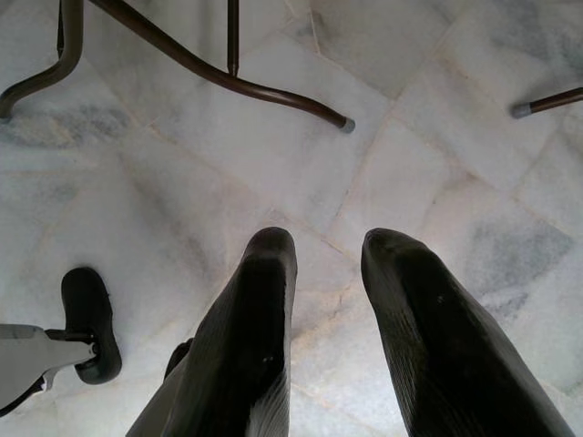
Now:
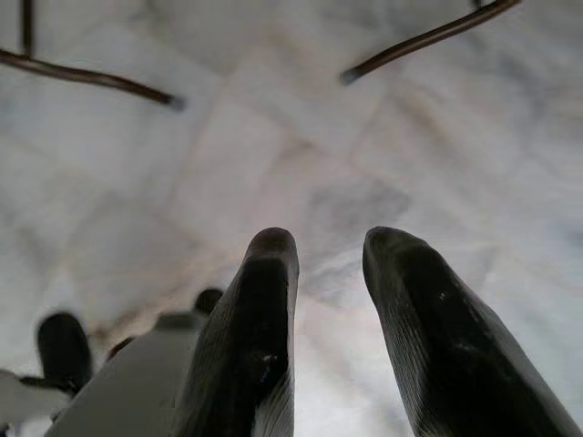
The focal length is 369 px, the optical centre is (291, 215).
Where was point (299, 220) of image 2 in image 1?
[465, 255]
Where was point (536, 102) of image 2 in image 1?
out of view
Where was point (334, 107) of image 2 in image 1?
[499, 140]
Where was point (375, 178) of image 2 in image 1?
[542, 218]
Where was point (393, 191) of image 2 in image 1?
[559, 232]
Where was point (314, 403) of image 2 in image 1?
out of view
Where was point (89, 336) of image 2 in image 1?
hidden
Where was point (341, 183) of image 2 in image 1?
[508, 220]
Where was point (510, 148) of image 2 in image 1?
out of view
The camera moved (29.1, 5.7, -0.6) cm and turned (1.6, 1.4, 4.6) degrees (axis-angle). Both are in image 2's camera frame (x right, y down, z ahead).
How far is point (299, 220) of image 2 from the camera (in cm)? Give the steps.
Match in image 1: (465, 255)
Lens distortion: small
Corrected for the turn = (465, 255) rotated by (-1.6, -1.4, -4.6) degrees = (458, 251)
Shift in x = 458 − 299 = 159 px
Pixels from centre = 458 − 291 = 167 px
Depth = (focal length × move right − pixels from centre × move ahead) ÷ shift = (369 × 29.1 − 167 × (-0.6)) ÷ 159 = (10737.9 − (-100.2)) ÷ 159 = 10838.1 ÷ 159 = 68.2 cm
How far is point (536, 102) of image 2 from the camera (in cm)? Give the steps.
Match in image 1: out of view, so can't triangulate
Depth by eye ≈ 81.5 cm
